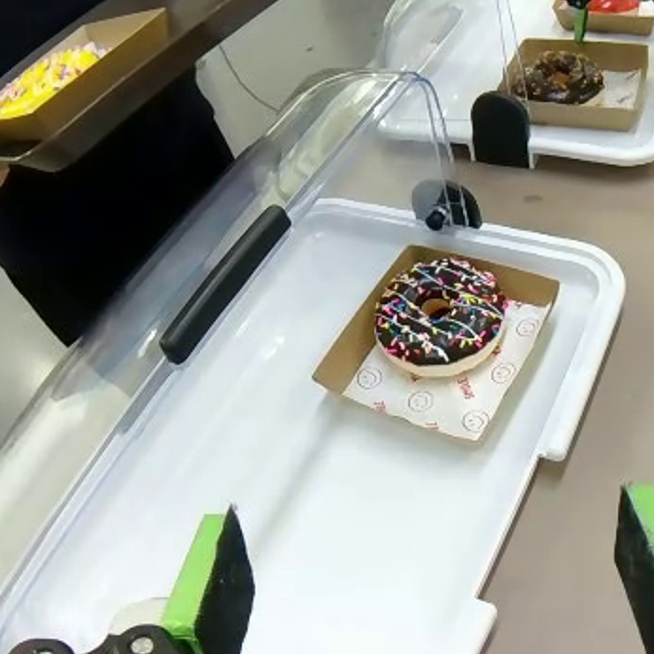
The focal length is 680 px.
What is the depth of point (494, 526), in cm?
39.0
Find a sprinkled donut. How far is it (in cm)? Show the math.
Location: (439, 318)
Endpoints: (377, 317), (503, 317)
Size in pixels = 503 − 377 = 126 px
Real size ≈ 9.0 cm
Depth = focal length × real size ÷ size in pixels = 680 × 9.0 ÷ 126 = 48.6 cm
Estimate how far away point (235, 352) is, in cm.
53.2
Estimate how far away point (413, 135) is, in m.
0.46
